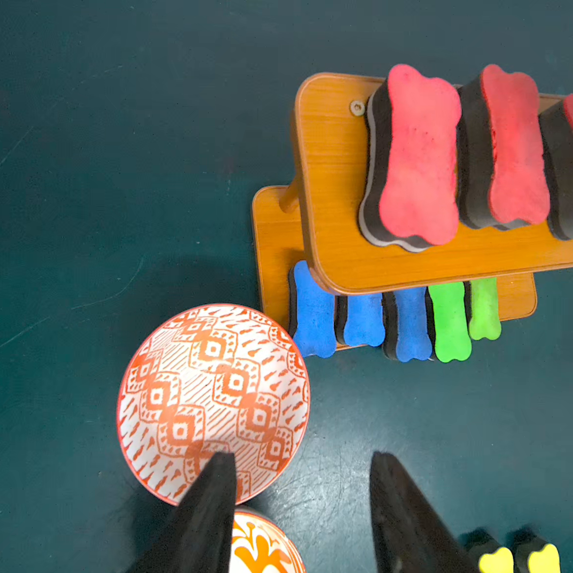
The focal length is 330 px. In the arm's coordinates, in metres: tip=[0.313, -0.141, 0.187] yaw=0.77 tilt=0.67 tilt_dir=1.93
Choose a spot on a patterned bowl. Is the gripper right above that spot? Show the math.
Patterned bowl: pixel (216, 382)
Spot straight below the gripper: (239, 387)
Error right in the image ≈ -0.017 m
Error up in the image ≈ 0.004 m
Image right, in the arm's axes = (cos(yaw), sin(yaw)) = (cos(0.77), sin(0.77)) = (0.718, 0.696)
Image up, in the arm's axes = (-sin(yaw), cos(yaw)) = (-0.696, 0.718)
Move = error right * image right + error up * image up = -0.017 * (0.718, 0.696) + 0.004 * (-0.696, 0.718) = (-0.015, -0.009) m
Goal = tip + move = (0.313, -0.141) + (-0.015, -0.009) = (0.298, -0.150) m
Distance to move = sqrt((-0.015)^2 + (-0.009)^2) = 0.017 m
Lined up (within 0.02 m)? 0.017 < 0.02, so yes
